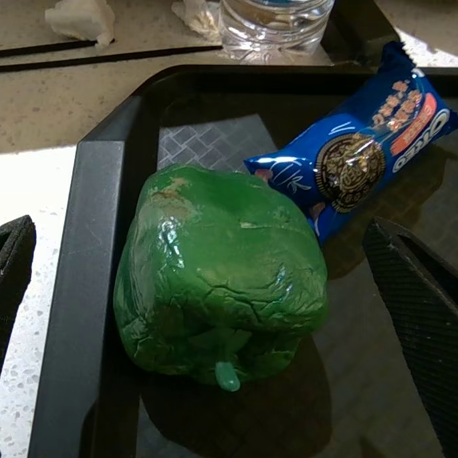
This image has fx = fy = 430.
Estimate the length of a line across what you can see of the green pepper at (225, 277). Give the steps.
Physical size ≈ 8.7 cm
Edge pixels: (200, 382), (250, 174)
Apparent size = √((250 − 200)² + (382 − 174)²) = 214 px
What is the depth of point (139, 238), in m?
0.16
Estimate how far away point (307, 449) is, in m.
0.19
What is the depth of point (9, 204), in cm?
24.7
